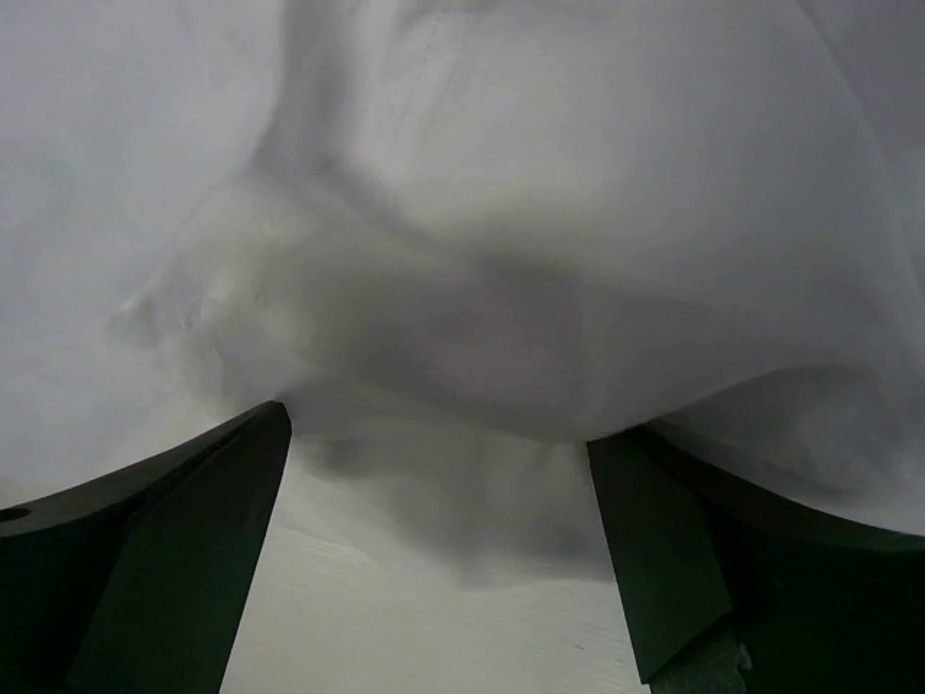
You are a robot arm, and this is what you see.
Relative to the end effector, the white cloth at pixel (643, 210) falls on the right.
